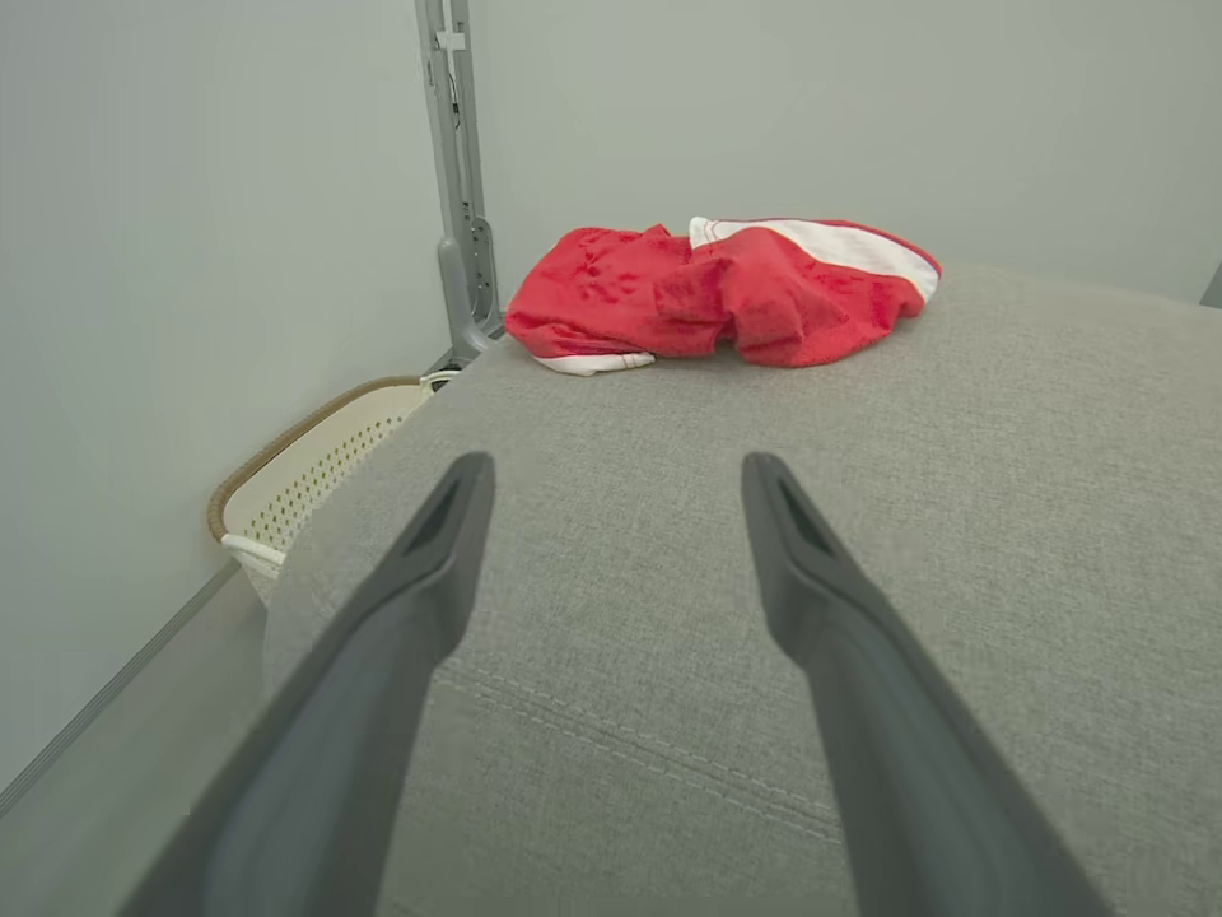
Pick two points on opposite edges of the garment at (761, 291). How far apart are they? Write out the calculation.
Actual span ≈ 27.2 cm
Endpoints: (511, 302), (936, 284)
Span in pixels = sqrt((936 - 511)^2 + (302 - 284)^2) = 425 px
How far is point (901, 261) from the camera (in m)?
0.381
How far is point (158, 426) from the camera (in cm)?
51.0
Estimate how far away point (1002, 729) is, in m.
0.200
